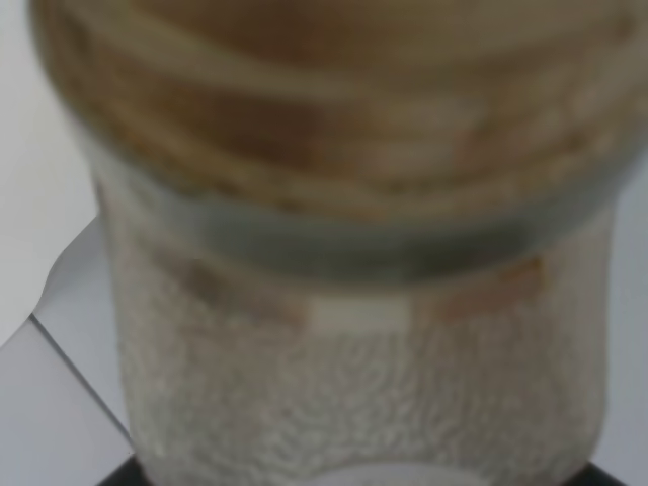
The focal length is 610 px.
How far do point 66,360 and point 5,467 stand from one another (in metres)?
0.098

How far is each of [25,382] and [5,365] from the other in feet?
0.086

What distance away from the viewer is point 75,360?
31.9cm

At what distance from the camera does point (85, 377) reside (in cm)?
33.9

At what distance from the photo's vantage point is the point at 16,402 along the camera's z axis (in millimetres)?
312

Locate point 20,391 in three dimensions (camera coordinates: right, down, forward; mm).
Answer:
(-150, 73, 307)

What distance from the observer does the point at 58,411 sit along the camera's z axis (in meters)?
0.347

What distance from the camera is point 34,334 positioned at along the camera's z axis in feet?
0.916

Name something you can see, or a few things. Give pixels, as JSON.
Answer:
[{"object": "bottle", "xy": [354, 252]}]

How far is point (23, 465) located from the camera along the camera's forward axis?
36.1 cm

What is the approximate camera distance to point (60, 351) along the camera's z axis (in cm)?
30.3

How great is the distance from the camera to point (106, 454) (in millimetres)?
363

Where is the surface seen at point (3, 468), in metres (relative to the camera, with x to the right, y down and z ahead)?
(-0.185, 0.129, 0.357)

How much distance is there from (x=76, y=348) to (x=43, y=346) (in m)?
0.022
